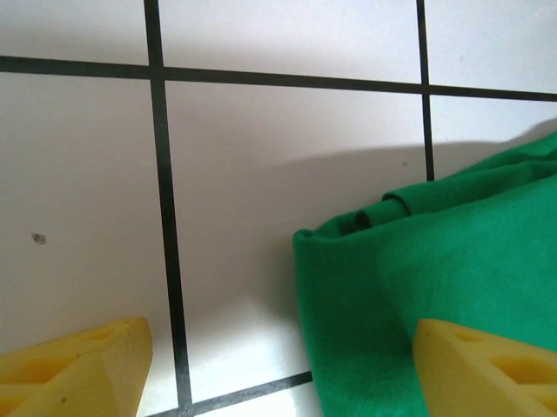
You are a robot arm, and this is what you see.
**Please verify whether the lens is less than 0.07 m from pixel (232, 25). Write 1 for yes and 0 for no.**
0

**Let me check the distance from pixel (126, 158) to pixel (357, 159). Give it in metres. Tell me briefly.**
Between pixel (126, 158) and pixel (357, 159), the distance is 0.08 m.

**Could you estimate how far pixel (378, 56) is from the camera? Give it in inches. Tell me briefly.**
The z-distance from the camera to pixel (378, 56) is 5 in.

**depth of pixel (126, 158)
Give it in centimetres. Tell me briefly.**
Pixel (126, 158) lies at roughly 10 cm from the camera.

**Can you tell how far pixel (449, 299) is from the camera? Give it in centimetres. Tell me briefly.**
Pixel (449, 299) sits 11 cm from the camera.

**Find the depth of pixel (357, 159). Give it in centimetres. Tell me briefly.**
The distance between the lens and pixel (357, 159) is 12 cm.

